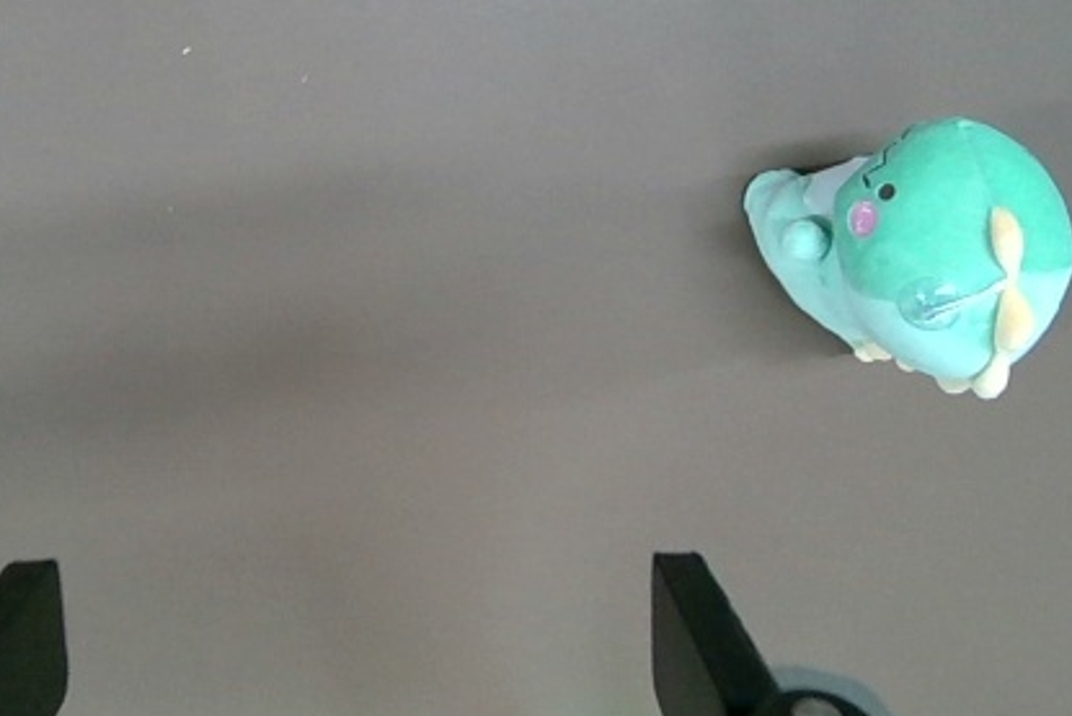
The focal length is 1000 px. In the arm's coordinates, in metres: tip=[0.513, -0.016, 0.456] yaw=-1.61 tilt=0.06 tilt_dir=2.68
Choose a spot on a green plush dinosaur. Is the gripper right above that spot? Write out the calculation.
Green plush dinosaur: at (923, 254)
Going straight down, the gripper lands at: (418, 179)
Error right in the picture: about 0.233 m
Error up in the picture: about -0.014 m
Picture right, in the arm's axes = (cos(yaw), sin(yaw)) = (cos(-1.61), sin(-1.61)) = (-0.039, -0.999)
Picture up, in the arm's axes = (-sin(yaw), cos(yaw)) = (0.999, -0.039)
Move = error right * picture right + error up * picture up = 0.233 * (-0.039, -0.999) + (-0.014) * (0.999, -0.039) = (-0.023, -0.232) m
Goal = tip + move = (0.513, -0.016) + (-0.023, -0.232) = (0.490, -0.248) m
Length of the move = sqrt((-0.023)^2 + (-0.232)^2) = 0.233 m
Lined up (within 0.02 m)? 0.233 >= 0.02, so no
